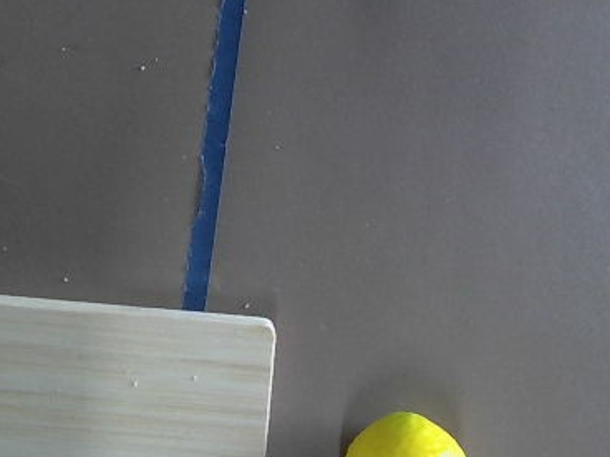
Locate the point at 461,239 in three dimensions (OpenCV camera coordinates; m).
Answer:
(0.068, 0.004, 0.339)

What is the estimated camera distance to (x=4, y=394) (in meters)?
0.32

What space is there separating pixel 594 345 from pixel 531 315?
0.03 m

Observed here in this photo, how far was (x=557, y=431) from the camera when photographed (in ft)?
1.15

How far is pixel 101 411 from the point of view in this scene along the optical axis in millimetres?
324

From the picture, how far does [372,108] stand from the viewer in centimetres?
33.0

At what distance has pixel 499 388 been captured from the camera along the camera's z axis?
34.6cm

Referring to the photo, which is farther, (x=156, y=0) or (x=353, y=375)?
(x=353, y=375)

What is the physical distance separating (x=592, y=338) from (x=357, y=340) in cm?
10.4

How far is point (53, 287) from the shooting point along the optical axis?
0.33 meters

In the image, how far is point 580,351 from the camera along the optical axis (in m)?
0.35

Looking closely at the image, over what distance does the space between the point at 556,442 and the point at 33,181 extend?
255 mm

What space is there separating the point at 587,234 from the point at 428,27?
114 mm

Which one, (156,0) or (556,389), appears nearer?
(156,0)

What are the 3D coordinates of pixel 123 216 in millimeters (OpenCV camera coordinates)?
(-78, -5, 325)

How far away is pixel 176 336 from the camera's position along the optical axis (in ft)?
1.06

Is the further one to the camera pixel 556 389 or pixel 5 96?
pixel 556 389

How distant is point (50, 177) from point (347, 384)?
0.16m

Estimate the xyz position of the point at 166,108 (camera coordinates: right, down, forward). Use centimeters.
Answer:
(-5.9, -5.1, 32.2)

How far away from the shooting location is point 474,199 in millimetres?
338

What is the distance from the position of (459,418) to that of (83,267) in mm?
177
